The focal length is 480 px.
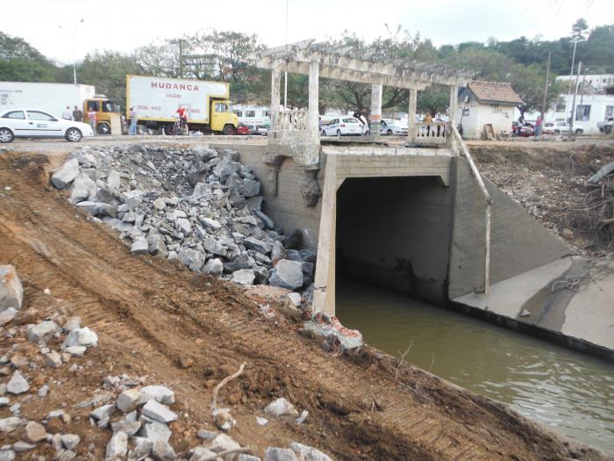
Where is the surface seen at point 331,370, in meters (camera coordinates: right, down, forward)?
(0.35, 1.96, 6.71)

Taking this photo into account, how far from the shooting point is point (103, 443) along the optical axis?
13.5ft

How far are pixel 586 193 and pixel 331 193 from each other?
1033 cm

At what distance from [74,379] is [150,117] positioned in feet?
75.7

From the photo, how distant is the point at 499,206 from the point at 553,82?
36675mm

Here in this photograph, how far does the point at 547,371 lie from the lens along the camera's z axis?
10.4 metres

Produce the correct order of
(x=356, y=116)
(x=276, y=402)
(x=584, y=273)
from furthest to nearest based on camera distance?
(x=356, y=116)
(x=584, y=273)
(x=276, y=402)

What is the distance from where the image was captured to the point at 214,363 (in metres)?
6.12

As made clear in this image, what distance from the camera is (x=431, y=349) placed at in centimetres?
1155

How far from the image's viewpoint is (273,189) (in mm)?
12750

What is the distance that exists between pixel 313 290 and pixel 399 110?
3934 cm

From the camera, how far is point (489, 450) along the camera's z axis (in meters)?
5.66

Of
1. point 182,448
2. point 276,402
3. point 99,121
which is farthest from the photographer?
point 99,121

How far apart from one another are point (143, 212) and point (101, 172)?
73.8 inches

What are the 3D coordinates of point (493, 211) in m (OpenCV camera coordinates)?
(5.40, -0.56, 13.90)

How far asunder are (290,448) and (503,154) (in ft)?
53.5

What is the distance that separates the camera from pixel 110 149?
12.2m

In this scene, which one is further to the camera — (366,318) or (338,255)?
(338,255)

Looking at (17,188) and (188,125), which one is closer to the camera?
(17,188)

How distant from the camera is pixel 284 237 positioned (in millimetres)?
11891

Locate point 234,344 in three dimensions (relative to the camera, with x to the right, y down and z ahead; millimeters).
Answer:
(-1030, 1624, 6828)

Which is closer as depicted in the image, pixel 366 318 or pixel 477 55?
pixel 366 318

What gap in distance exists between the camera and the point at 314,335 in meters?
7.64
